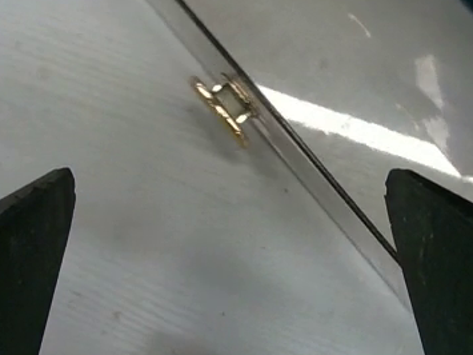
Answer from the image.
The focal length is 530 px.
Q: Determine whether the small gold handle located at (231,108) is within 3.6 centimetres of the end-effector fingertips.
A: no
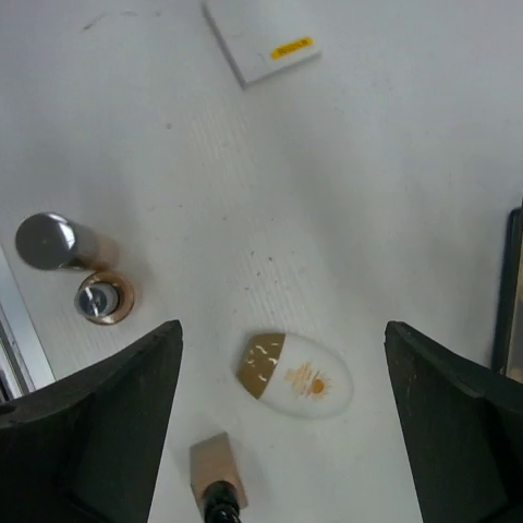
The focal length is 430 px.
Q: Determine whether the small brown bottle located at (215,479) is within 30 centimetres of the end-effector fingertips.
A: yes
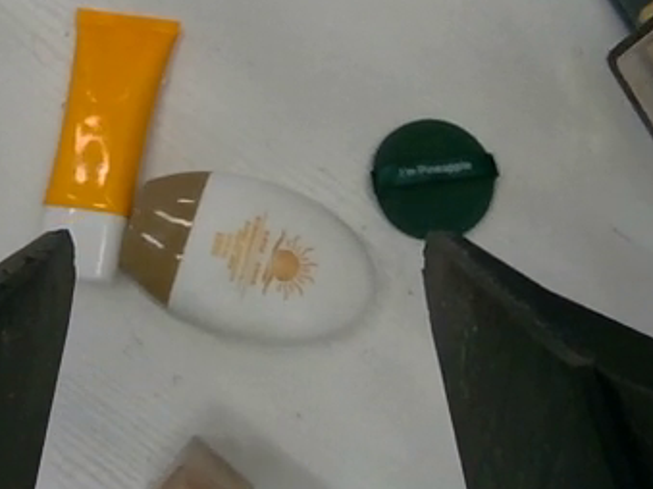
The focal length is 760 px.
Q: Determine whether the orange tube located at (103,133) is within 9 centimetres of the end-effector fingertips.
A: no
